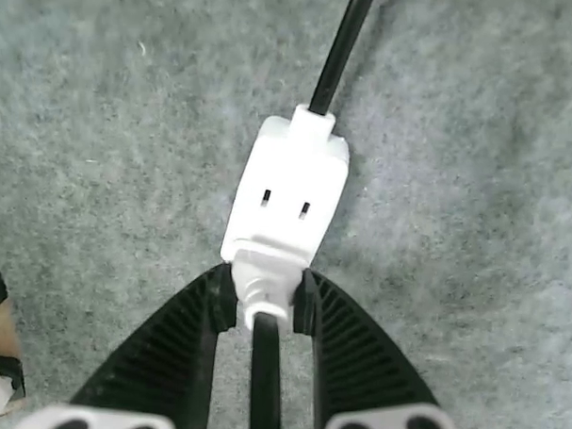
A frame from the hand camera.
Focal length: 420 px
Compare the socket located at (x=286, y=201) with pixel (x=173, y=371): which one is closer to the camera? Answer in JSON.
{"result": "pixel (x=173, y=371)"}
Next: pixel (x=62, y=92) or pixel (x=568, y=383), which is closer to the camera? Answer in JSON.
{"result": "pixel (x=62, y=92)"}
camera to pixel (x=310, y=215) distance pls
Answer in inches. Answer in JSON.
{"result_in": 5}
